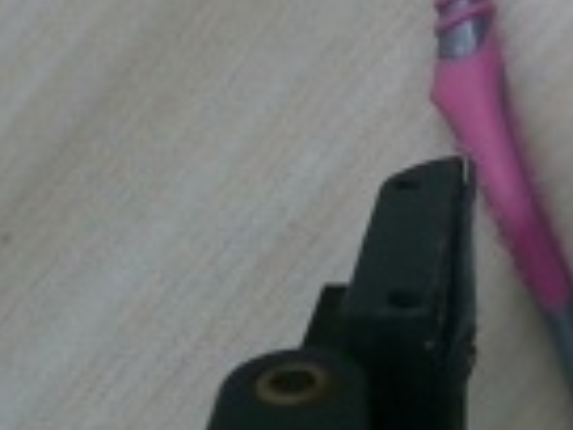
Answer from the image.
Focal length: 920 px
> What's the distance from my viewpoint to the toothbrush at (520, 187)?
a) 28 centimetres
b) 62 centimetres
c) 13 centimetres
c
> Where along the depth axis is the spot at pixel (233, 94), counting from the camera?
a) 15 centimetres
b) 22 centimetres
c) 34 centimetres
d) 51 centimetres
a
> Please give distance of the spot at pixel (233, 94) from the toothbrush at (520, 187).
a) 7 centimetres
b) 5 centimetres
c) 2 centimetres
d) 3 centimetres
b
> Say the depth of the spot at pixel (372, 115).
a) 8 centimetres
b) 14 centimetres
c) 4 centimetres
b
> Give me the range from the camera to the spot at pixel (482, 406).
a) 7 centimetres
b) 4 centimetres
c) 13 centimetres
c
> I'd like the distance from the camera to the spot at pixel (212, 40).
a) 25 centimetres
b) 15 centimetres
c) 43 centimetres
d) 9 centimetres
b
